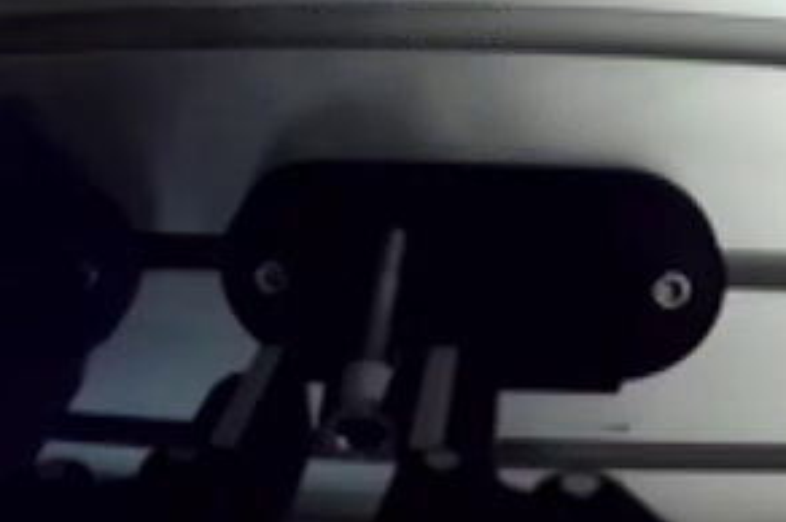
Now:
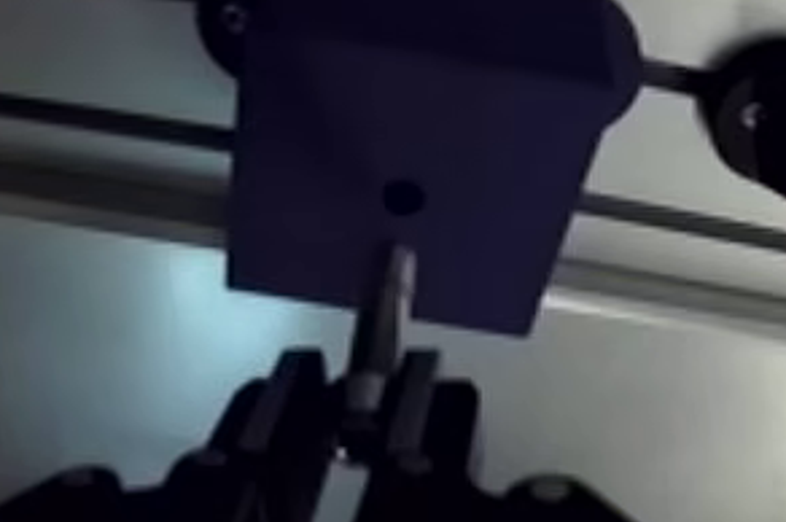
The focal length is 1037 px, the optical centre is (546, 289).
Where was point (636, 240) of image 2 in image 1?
hidden
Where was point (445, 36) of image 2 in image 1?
out of view
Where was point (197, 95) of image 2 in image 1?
out of view
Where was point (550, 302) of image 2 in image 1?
out of view
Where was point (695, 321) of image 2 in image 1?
out of view
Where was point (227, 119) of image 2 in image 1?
out of view
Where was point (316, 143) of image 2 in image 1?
out of view
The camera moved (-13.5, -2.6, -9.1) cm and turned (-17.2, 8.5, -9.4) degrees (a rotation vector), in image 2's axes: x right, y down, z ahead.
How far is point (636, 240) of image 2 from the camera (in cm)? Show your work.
Same point in image 1: hidden, so can't triangulate
Depth: about 32.6 cm
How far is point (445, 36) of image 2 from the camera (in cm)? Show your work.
Same point in image 1: out of view, so can't triangulate
Depth: about 20.1 cm
